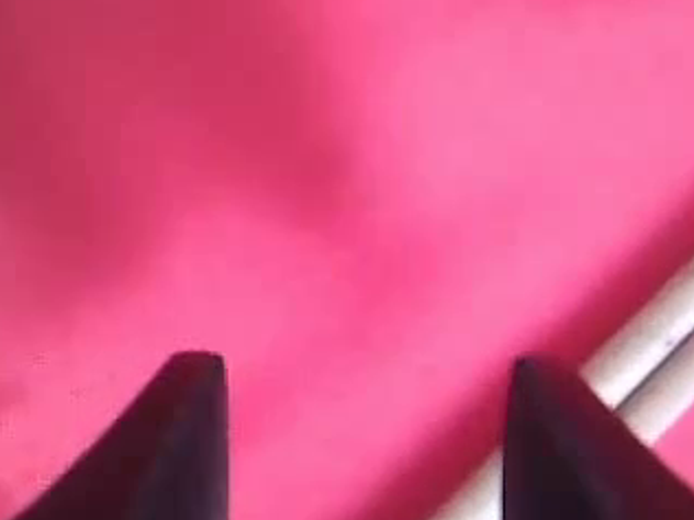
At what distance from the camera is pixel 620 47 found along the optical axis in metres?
0.14

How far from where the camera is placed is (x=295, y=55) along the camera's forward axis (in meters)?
0.14

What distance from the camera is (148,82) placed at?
146mm

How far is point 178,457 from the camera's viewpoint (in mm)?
95

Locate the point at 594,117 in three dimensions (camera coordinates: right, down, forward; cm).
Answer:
(3.3, -1.9, 14.5)

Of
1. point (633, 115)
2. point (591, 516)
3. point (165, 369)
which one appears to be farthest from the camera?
point (633, 115)

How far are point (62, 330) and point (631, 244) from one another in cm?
7.7

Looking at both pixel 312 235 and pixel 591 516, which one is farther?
pixel 312 235

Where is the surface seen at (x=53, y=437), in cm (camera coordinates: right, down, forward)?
(-3.9, 2.3, 15.0)

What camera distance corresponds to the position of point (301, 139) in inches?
5.75

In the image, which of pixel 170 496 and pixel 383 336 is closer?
pixel 170 496

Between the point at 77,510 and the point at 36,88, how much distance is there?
0.08 m

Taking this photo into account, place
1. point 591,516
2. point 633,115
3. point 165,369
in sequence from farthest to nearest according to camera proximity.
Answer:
point 633,115 → point 165,369 → point 591,516

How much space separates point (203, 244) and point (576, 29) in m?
0.06

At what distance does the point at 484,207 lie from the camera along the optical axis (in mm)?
146

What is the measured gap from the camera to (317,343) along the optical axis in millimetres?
148

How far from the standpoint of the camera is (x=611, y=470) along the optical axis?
0.305 feet

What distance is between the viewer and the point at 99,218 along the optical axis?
0.15m

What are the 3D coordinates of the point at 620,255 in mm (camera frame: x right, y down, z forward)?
(37, -1, 146)

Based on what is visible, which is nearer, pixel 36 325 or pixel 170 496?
pixel 170 496

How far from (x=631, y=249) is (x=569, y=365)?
1.8cm
